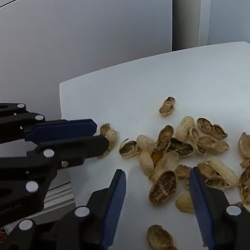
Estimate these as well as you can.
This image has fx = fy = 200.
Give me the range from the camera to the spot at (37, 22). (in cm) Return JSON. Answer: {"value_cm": 30.6}
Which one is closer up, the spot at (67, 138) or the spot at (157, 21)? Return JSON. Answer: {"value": "spot at (67, 138)"}
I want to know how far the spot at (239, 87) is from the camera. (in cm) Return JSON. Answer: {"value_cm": 19.7}
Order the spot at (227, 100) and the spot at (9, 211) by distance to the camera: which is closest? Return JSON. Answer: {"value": "spot at (9, 211)"}
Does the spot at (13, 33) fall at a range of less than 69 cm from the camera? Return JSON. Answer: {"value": true}
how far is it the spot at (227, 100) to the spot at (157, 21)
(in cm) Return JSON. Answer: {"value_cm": 29.6}
